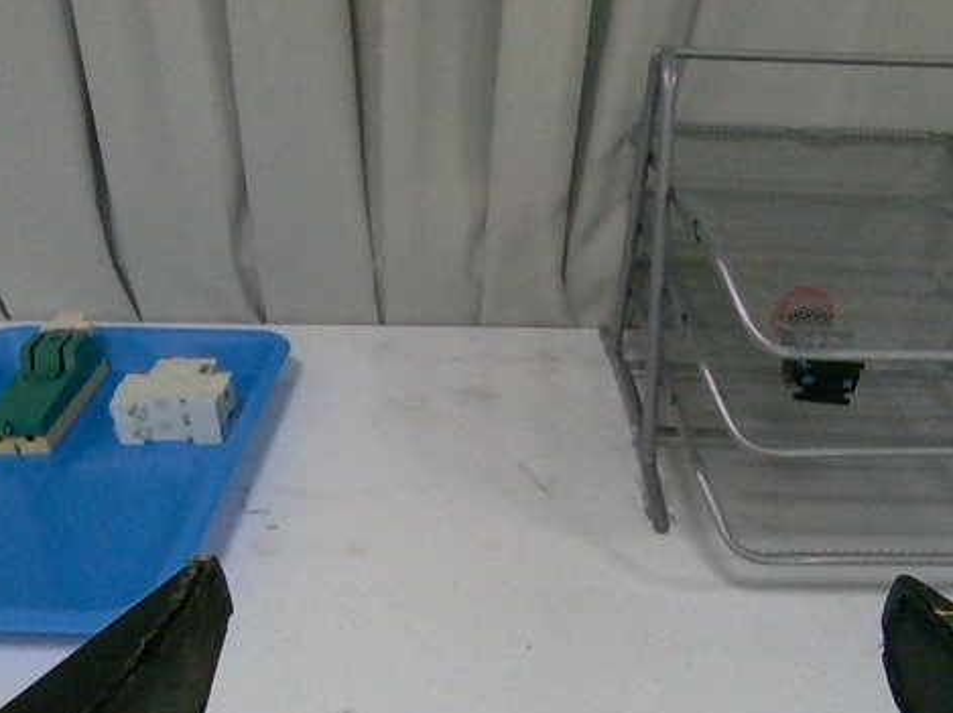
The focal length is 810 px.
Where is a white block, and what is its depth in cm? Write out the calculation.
Pixel: (175, 407)
Endpoints: (110, 402), (236, 402)
Apparent size = 236 - 110 = 126 px
Actual size ≈ 8.5 cm
Distance from the camera = focal length · actual size / apparent size = 810 · 8.5 / 126 = 54.6 cm
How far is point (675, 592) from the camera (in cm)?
46.3
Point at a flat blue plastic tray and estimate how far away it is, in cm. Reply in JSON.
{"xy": [3, 508], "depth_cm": 51.6}
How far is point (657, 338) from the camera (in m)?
0.522
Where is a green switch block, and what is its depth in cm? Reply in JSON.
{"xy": [43, 386], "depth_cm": 59.0}
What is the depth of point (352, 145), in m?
0.638
